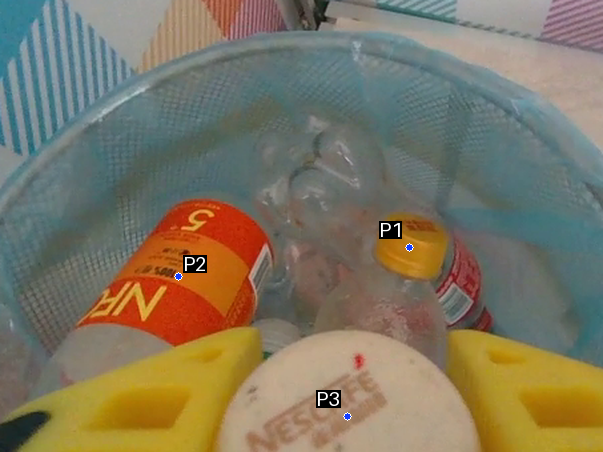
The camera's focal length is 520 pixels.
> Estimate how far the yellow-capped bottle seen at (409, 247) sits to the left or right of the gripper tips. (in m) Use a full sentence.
Taken left-right from the claw, the yellow-capped bottle seen at (409, 247) is located 0.024 m to the right.
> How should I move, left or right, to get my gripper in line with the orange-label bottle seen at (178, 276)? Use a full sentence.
The lateral correction needed for the orange-label bottle seen at (178, 276) is to the left.
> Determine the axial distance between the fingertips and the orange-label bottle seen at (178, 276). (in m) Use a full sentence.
The approach-axis offset between the TCP and the orange-label bottle seen at (178, 276) is 0.089 m.
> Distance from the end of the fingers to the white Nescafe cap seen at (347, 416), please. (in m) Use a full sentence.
The white Nescafe cap seen at (347, 416) lies roughly 0.030 m from the fingertips.
